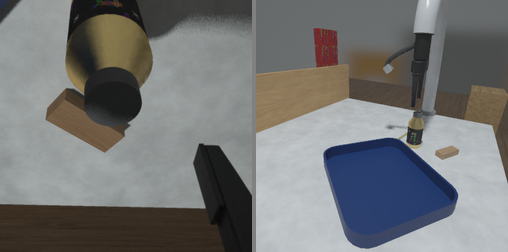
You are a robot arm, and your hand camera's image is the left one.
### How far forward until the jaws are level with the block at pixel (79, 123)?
14.9 cm

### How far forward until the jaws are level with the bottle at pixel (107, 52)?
6.2 cm

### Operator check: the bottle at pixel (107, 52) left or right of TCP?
right

